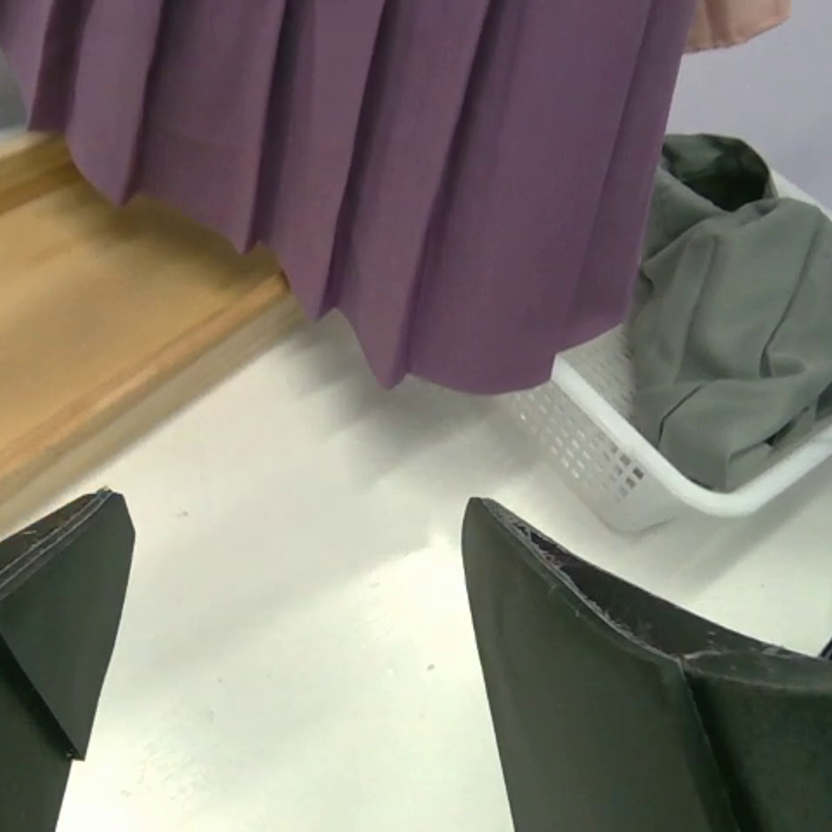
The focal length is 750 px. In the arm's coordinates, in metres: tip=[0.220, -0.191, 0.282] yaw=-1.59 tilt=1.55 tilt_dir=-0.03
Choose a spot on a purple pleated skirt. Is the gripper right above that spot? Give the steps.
Purple pleated skirt: pixel (404, 156)
Where the gripper would land: (208, 800)
Error right in the image ~ 0.059 m
Error up in the image ~ 0.249 m
Image right, in the arm's axes = (cos(yaw), sin(yaw)) = (cos(-1.59), sin(-1.59)) = (-0.019, -1.000)
Image up, in the arm's axes = (-sin(yaw), cos(yaw)) = (1.000, -0.019)
Move = error right * image right + error up * image up = 0.059 * (-0.019, -1.000) + 0.249 * (1.000, -0.019) = (0.248, -0.064) m
Goal = tip + move = (0.220, -0.191) + (0.248, -0.064) = (0.468, -0.255) m
Distance to move = sqrt(0.248**2 + (-0.064)**2) = 0.256 m
Lined up (within 0.02 m)? 0.256 >= 0.02, so no
